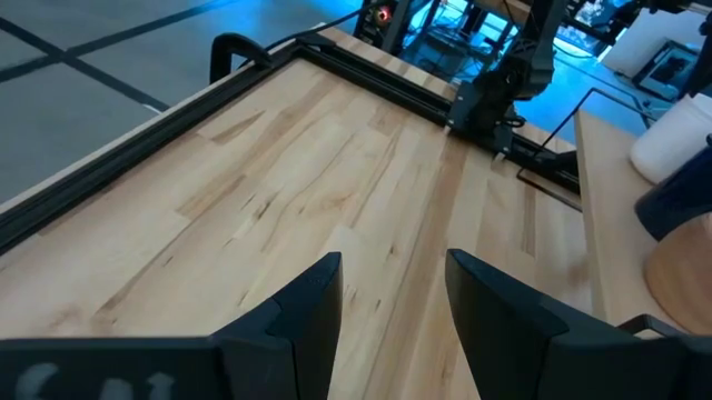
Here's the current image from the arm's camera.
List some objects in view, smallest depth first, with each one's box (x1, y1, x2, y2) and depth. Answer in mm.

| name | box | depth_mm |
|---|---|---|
| wooden shelf | [575, 111, 678, 327] | 327 |
| dark blue cup | [635, 134, 712, 241] | 346 |
| white cup | [630, 94, 712, 184] | 399 |

